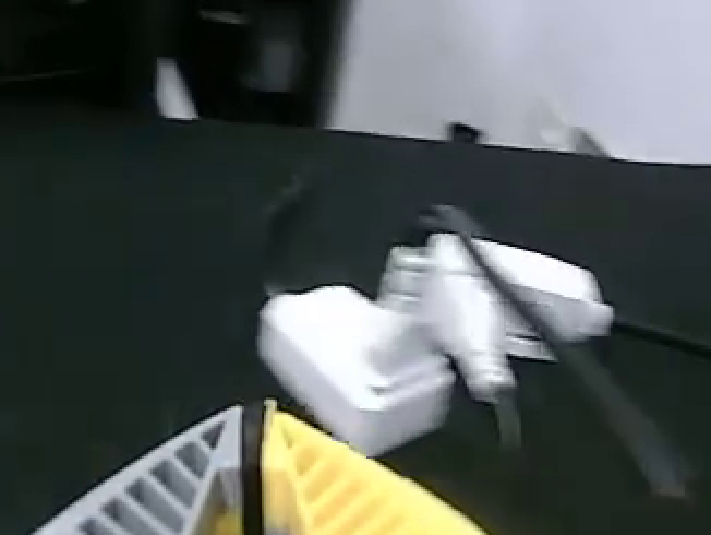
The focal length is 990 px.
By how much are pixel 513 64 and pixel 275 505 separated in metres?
1.937

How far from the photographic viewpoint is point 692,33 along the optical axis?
137.5 centimetres

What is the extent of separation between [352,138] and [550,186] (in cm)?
8.5

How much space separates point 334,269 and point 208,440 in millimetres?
204

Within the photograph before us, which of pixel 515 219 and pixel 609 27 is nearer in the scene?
pixel 515 219

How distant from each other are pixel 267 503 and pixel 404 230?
249mm

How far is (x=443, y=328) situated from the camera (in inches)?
11.50

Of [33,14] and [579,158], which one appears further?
[33,14]

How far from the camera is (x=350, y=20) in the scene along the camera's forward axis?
2.022 metres

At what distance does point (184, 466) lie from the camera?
117 mm

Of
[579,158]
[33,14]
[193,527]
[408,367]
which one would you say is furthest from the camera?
[33,14]

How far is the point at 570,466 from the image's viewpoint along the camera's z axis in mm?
273

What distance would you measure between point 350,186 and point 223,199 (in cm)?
5.3

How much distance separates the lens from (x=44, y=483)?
22.8cm

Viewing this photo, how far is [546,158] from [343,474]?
0.339 meters

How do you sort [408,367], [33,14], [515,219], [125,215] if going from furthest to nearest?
1. [33,14]
2. [515,219]
3. [125,215]
4. [408,367]

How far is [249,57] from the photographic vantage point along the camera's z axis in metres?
2.097

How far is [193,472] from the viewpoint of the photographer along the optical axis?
12.1 centimetres

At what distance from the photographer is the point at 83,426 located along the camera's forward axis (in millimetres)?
245

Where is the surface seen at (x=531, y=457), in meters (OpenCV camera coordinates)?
(0.048, 0.052, 0.272)

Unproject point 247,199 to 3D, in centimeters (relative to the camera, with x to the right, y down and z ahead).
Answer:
(-3.9, -2.5, 35.8)

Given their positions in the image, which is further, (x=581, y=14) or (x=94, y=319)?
(x=581, y=14)

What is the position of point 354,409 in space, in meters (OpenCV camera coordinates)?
(0.000, 0.036, 0.252)
